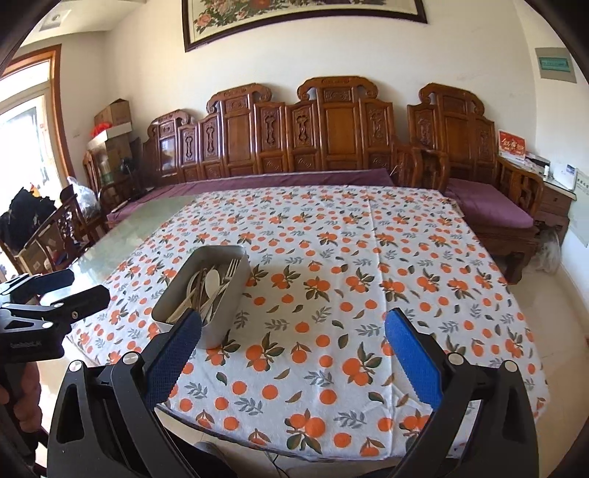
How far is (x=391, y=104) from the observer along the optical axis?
112.5cm

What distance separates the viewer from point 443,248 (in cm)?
44.5

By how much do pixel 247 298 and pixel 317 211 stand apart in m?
0.360

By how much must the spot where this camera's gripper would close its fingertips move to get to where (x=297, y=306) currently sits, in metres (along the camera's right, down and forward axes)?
(0.006, 0.061, 0.239)

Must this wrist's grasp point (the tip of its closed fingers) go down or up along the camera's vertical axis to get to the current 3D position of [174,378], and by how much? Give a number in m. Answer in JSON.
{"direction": "down", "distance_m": 0.021}

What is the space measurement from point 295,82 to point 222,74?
0.580m

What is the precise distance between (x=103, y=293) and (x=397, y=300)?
1.289ft

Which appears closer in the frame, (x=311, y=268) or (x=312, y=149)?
(x=311, y=268)

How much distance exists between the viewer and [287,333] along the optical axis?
12.80 inches

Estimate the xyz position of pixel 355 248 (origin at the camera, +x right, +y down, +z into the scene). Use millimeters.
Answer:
(135, 1, 485)

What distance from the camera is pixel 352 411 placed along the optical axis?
213 mm

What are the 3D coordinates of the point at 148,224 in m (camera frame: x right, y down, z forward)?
(-0.561, -0.092, 0.750)

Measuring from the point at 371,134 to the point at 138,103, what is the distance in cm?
209.9

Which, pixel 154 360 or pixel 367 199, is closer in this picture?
pixel 154 360

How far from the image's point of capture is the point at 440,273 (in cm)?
38.4

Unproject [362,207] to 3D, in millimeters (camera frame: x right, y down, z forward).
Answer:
(207, -123, 653)

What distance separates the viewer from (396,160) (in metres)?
1.150

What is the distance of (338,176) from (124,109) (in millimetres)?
2150

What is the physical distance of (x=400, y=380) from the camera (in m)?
0.234

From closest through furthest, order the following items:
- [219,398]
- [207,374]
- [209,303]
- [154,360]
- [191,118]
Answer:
[154,360] → [219,398] → [207,374] → [209,303] → [191,118]

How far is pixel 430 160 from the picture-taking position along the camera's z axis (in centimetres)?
83.6

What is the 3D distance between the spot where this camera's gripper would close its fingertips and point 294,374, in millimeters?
190

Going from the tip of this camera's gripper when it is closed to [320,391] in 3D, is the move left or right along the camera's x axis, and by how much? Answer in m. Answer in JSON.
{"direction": "right", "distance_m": 0.033}

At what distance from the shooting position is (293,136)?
1365 mm

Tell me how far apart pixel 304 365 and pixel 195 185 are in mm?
1558

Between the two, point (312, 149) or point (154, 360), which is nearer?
point (154, 360)

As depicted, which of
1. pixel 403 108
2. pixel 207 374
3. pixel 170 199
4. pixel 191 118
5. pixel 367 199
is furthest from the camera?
pixel 191 118
